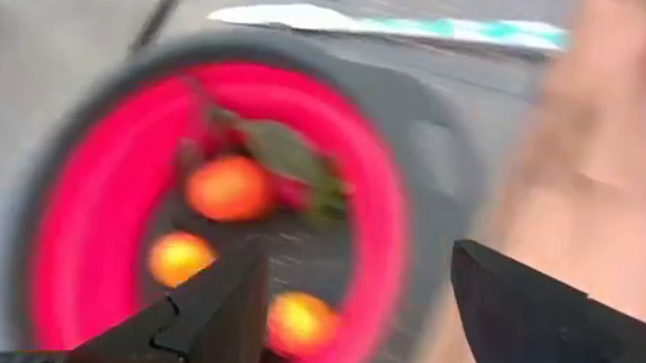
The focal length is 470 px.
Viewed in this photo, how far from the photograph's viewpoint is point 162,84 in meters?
0.248

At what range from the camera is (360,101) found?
0.203 meters

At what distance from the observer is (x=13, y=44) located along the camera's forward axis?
189.5 centimetres

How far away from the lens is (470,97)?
274mm

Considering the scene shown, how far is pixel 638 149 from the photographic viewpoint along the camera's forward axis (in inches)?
14.60

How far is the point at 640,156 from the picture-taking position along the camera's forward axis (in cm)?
36.8

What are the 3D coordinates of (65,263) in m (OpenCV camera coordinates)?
(-0.132, 0.042, 0.238)

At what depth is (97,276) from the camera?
0.247m

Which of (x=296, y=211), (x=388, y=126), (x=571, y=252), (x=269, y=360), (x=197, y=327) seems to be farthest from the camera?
(x=571, y=252)

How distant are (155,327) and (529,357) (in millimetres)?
58

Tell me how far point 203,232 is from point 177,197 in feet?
0.089

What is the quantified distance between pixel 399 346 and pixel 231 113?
14.8cm

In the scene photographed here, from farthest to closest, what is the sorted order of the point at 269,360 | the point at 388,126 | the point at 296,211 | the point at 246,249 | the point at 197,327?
1. the point at 296,211
2. the point at 269,360
3. the point at 388,126
4. the point at 246,249
5. the point at 197,327

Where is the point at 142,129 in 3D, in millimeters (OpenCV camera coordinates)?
(-100, -29, 256)

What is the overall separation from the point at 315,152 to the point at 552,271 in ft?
0.746

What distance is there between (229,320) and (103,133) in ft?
0.683

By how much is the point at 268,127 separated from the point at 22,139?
1.831m

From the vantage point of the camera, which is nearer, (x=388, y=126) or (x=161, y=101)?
(x=388, y=126)

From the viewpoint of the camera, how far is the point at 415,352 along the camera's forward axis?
0.165 metres

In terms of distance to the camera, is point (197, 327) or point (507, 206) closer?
point (197, 327)

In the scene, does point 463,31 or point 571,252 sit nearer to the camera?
point 463,31

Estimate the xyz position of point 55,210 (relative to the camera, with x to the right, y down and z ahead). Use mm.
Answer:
(-138, 15, 240)

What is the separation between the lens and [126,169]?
0.854ft
